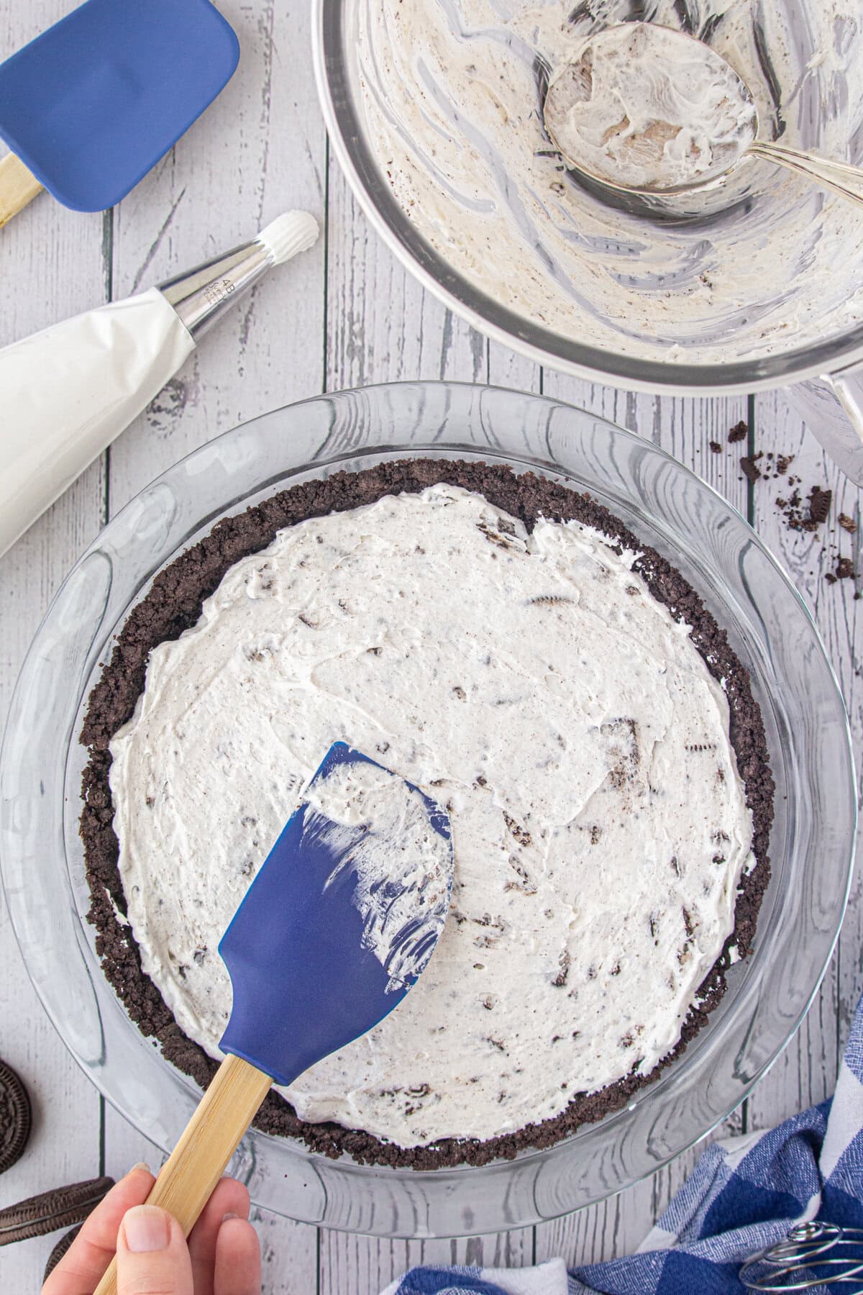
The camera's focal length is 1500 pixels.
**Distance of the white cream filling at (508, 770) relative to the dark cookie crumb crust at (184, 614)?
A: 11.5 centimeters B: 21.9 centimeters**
A

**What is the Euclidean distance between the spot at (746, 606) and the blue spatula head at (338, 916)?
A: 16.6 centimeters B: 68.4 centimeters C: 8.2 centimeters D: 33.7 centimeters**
A

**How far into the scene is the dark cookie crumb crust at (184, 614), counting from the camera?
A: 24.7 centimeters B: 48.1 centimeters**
B

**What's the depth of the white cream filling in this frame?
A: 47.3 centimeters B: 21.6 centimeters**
A

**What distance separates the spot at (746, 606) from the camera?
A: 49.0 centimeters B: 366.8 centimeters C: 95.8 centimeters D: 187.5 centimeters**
A

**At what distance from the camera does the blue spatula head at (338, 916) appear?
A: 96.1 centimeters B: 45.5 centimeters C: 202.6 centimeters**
B

